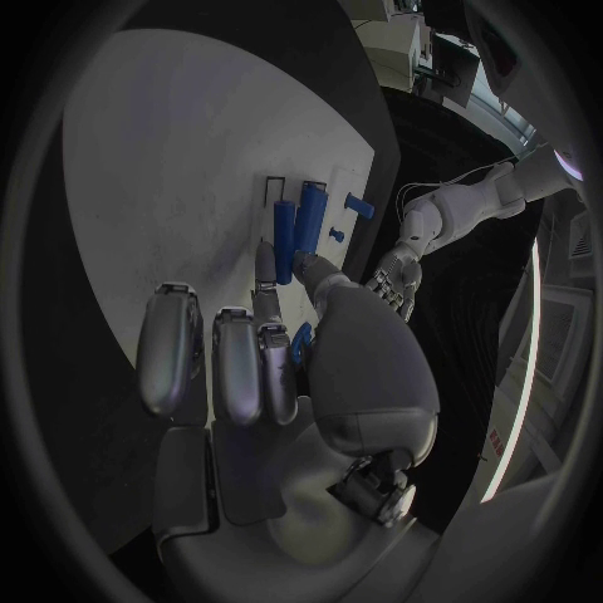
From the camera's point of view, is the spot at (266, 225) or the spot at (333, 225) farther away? spot at (333, 225)
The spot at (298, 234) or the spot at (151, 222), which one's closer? spot at (151, 222)
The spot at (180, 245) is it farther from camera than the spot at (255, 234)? No
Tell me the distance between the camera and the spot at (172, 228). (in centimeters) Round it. 8
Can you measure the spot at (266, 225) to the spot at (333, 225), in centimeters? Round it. 14
